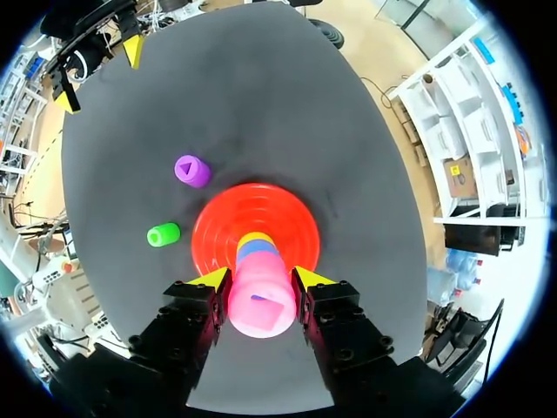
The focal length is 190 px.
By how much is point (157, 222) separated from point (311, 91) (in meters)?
0.31

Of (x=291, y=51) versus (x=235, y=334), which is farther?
(x=291, y=51)

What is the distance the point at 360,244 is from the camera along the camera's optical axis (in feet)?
0.83

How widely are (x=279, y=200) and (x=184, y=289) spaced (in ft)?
0.54

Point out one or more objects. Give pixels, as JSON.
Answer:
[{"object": "pink cylinder", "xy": [259, 300]}]

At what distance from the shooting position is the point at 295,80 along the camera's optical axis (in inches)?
9.98

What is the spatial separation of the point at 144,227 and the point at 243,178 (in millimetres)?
170

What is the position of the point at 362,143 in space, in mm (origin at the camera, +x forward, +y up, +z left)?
(258, 97, -152)

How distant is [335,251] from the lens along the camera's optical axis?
25.0 cm

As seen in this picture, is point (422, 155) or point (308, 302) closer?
point (308, 302)

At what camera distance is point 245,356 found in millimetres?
231

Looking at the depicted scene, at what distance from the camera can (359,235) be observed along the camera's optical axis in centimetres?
25.3

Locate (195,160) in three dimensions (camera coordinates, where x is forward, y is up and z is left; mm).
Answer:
(191, 48, 81)

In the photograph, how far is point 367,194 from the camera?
256 mm

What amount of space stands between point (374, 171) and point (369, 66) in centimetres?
153.1

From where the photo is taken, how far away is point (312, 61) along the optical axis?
257 millimetres

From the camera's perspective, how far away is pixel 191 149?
0.789ft

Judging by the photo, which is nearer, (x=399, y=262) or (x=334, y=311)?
(x=334, y=311)
